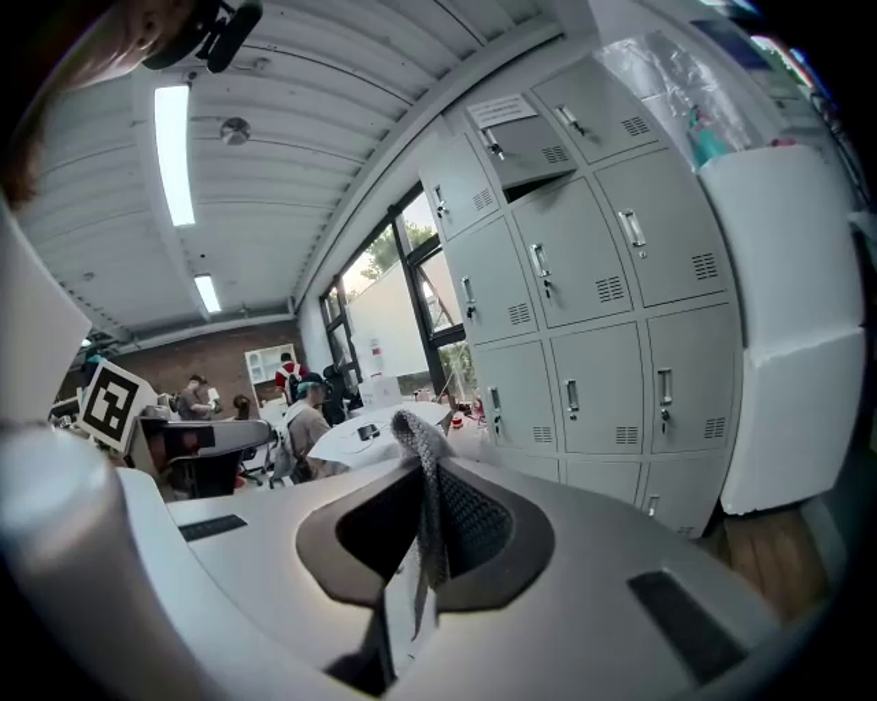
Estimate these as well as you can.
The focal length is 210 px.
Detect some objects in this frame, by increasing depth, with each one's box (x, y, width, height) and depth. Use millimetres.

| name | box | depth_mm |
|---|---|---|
| gray metal locker | [514, 179, 118, 148] | 524 |
| gray metal locker | [551, 323, 92, 132] | 537 |
| gray metal locker | [421, 136, 78, 104] | 728 |
| gray metal locker | [445, 218, 92, 126] | 737 |
| gray metal locker | [477, 341, 79, 109] | 748 |

